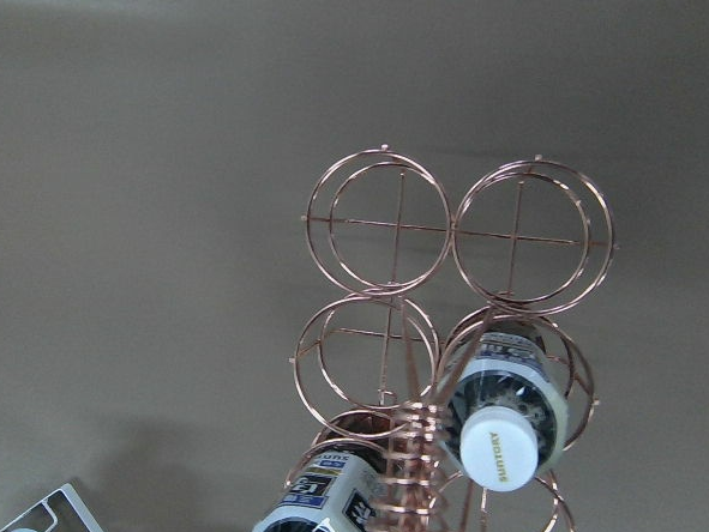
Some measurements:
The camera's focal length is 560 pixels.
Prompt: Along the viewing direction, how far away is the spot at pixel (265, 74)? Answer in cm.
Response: 56.6

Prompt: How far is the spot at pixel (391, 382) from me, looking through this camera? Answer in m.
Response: 0.551

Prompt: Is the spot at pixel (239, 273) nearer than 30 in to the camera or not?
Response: yep

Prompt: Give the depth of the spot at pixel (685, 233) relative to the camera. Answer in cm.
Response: 51.6

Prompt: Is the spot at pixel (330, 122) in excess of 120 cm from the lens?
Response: nope

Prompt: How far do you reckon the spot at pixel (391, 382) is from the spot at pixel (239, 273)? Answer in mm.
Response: 189

